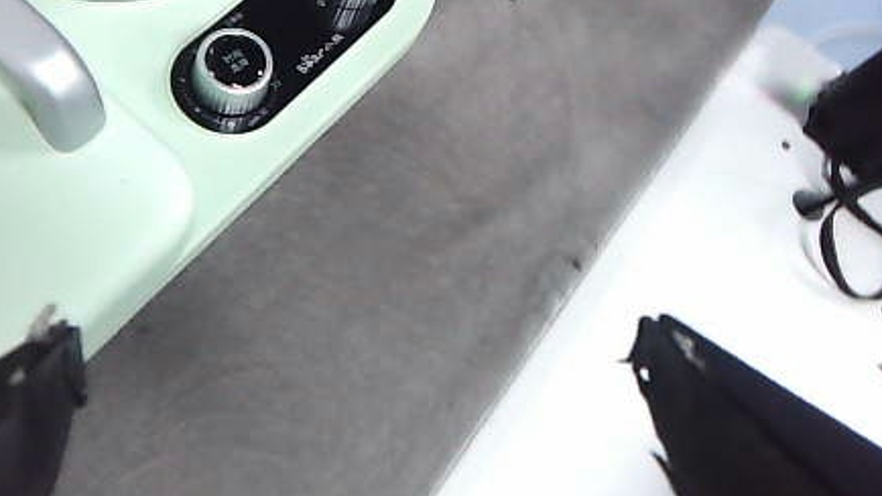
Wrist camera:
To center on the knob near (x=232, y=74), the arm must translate left.
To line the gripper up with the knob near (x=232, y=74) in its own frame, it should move 5.6cm left and 4.5cm down.
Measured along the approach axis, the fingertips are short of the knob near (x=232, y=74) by 26.9cm.
